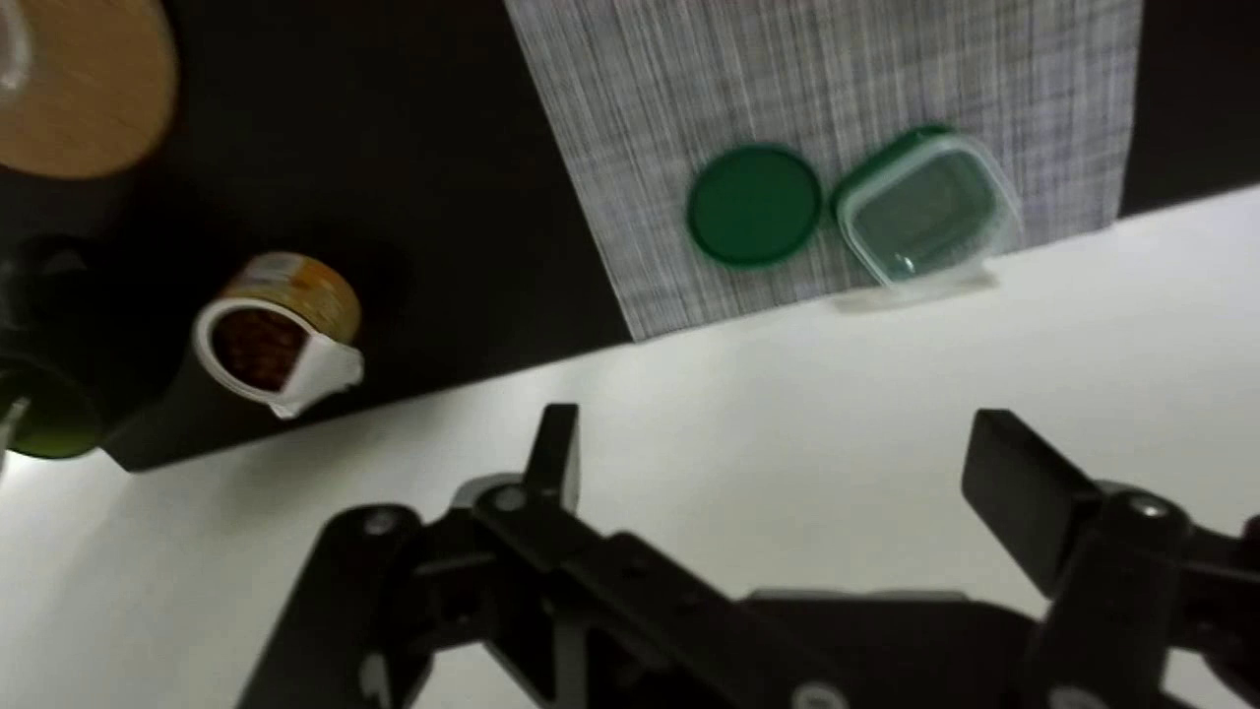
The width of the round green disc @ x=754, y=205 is 8.5 cm.
